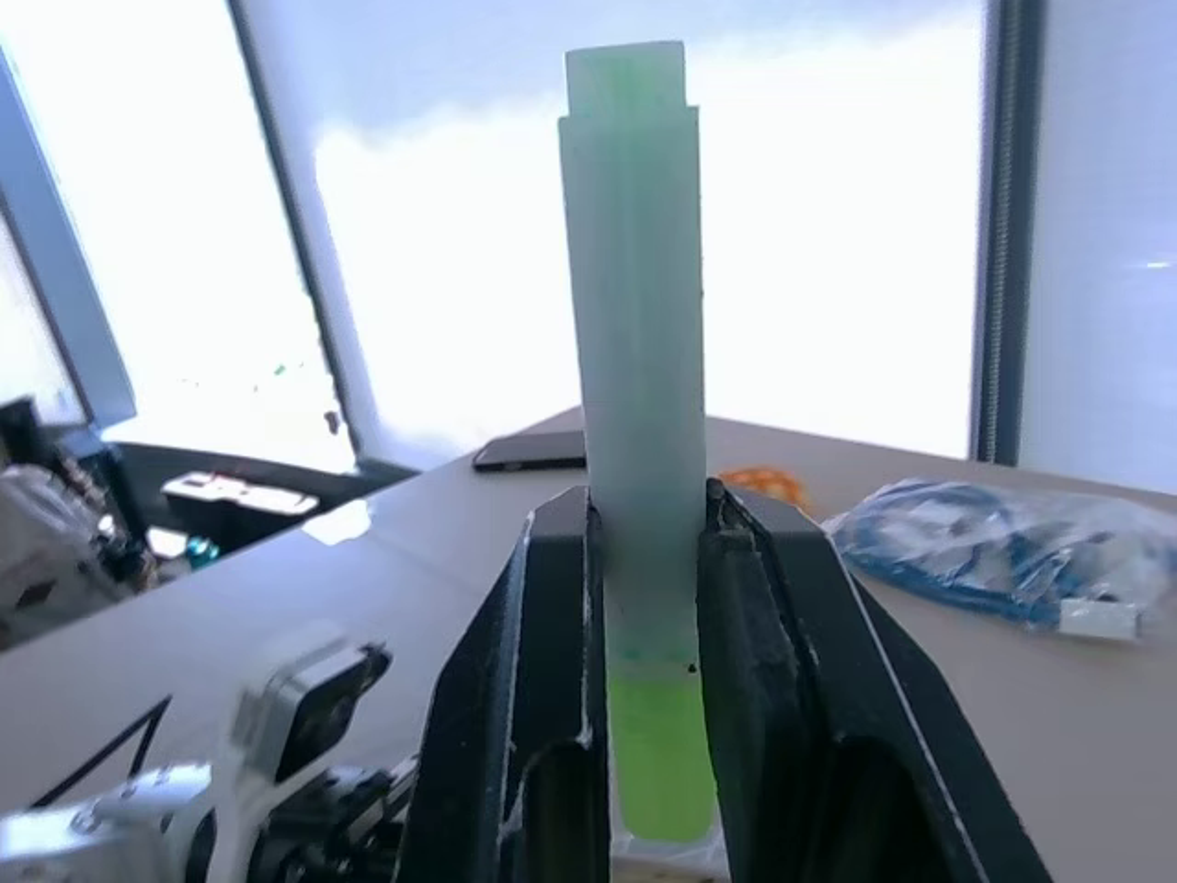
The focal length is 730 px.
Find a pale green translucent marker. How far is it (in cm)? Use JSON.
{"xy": [635, 370], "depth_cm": 8.5}
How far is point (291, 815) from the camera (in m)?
0.27
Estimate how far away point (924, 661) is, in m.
0.07
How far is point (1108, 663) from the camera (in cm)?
39.1
